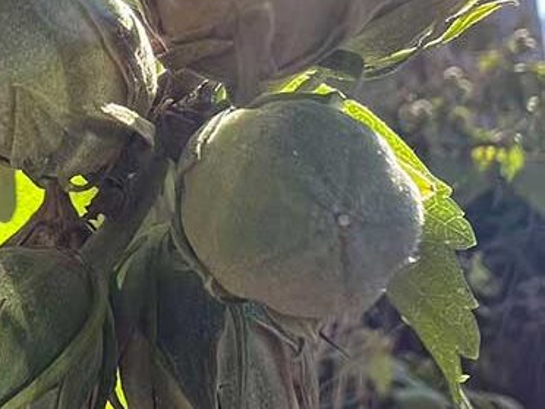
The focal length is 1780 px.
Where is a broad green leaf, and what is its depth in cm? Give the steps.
Position in the image: (435, 266)
Opposite edges: (365, 107), (468, 406)
Span in pixels = √((468 − 365)² + (406 − 107)²) = 316 px
Real span ≈ 2.4 cm
Depth = focal length × real span ÷ span in pixels = 1780 × 2.4 ÷ 316 = 13.5 cm
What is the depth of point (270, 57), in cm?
11.8
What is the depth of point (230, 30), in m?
0.119
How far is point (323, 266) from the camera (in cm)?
11.0
